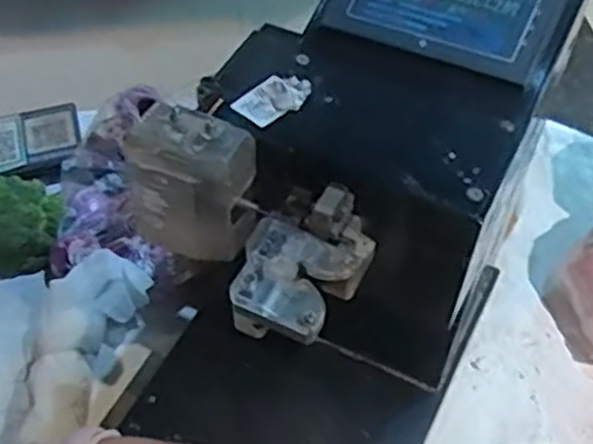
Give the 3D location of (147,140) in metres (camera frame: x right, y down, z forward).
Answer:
(-0.087, -0.047, 0.451)

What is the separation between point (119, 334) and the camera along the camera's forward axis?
807 millimetres

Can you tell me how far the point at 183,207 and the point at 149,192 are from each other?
23 mm

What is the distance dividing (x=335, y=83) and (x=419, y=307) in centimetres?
26.5

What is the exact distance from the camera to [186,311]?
32.78 inches

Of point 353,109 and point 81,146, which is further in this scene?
point 81,146

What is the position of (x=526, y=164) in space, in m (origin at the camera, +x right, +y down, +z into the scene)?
(0.263, -0.066, 0.911)

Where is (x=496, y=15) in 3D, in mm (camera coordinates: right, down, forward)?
(123, -127, 492)

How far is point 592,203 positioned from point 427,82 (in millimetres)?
508

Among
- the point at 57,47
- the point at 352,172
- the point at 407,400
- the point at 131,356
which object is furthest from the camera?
the point at 57,47

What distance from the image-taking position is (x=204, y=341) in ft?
2.386

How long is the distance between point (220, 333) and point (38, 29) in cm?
211.2

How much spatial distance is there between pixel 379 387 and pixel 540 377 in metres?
0.175

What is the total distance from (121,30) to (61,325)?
79.43 inches

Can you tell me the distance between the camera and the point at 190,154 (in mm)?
448

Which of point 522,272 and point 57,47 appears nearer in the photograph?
point 522,272

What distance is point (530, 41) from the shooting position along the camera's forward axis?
0.484m

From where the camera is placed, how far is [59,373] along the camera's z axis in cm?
73.0

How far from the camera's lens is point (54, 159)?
3.015 ft

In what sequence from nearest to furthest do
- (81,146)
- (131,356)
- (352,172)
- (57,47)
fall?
(352,172), (131,356), (81,146), (57,47)

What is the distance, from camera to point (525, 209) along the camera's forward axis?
89.6 cm

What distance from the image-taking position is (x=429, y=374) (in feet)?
2.318

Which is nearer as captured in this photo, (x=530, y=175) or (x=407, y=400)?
(x=407, y=400)
